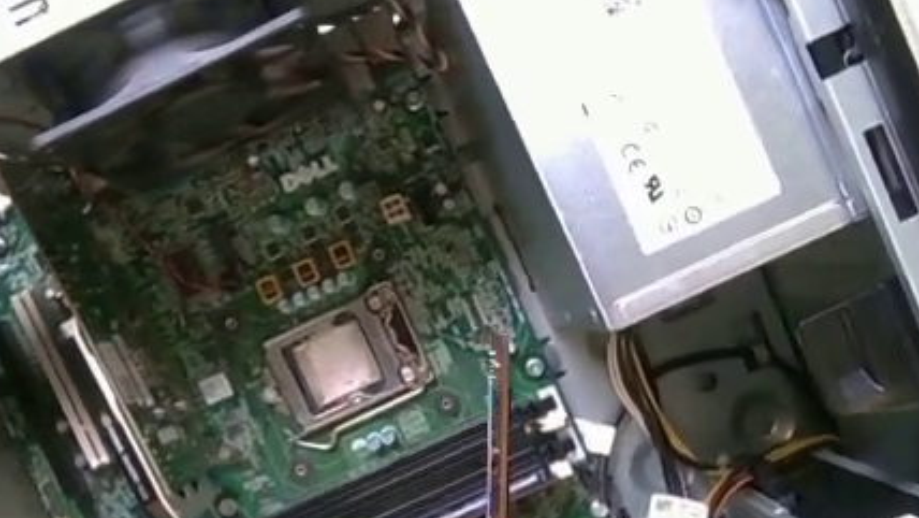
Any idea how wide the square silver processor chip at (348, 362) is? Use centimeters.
6.6 cm
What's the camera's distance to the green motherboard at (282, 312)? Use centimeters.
38.3 cm
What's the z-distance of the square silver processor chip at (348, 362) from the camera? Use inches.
15.2 in
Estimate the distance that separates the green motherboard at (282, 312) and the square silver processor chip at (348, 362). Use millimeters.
37 mm
